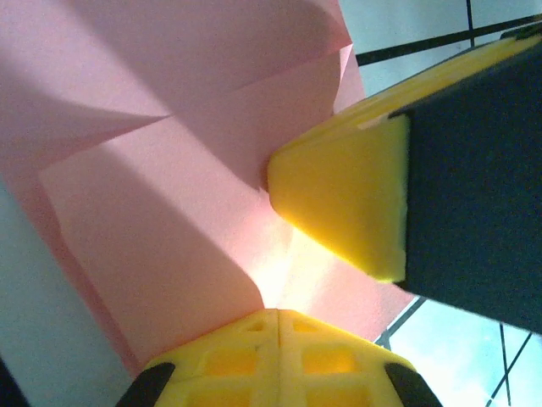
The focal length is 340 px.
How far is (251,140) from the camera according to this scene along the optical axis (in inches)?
3.45

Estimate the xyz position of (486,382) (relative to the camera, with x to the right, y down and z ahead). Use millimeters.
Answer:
(126, 103, 192)

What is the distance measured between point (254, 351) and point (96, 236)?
4.0 cm

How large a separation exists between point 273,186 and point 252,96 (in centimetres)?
2.4

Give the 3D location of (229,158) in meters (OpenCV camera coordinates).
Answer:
(-0.010, -0.012, 0.084)

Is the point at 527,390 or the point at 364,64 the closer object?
the point at 364,64

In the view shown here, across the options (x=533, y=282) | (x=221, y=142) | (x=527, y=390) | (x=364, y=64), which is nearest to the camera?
(x=533, y=282)

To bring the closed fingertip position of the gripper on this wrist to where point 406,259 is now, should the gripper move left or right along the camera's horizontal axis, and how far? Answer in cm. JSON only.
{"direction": "right", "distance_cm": 2.6}

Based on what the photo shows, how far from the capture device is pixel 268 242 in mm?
93

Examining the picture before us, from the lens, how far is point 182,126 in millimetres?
77

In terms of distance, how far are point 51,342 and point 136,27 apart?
65mm

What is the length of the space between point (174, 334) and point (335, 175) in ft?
0.172

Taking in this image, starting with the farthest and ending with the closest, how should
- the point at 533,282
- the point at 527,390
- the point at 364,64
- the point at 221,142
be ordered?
the point at 527,390 > the point at 364,64 > the point at 221,142 > the point at 533,282

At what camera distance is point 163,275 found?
0.076 m

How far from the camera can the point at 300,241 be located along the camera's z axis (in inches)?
3.95

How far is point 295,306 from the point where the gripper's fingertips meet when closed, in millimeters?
10

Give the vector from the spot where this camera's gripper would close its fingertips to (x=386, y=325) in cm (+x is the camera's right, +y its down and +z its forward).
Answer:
(4.4, 1.2, 3.6)

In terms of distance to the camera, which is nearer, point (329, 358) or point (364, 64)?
point (329, 358)

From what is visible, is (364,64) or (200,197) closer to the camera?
(200,197)

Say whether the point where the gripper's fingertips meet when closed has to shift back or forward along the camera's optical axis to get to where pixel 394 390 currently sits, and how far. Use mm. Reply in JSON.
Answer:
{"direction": "back", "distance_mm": 37}

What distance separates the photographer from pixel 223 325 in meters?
0.087

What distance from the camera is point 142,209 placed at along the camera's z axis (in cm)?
7.3

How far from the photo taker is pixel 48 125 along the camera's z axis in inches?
2.42

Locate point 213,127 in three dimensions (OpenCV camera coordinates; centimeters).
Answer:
(-1.3, -1.9, 8.1)

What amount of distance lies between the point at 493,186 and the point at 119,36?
7.6 cm

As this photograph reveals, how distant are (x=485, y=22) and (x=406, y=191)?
0.507 ft

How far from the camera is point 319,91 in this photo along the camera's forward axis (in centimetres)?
10.0
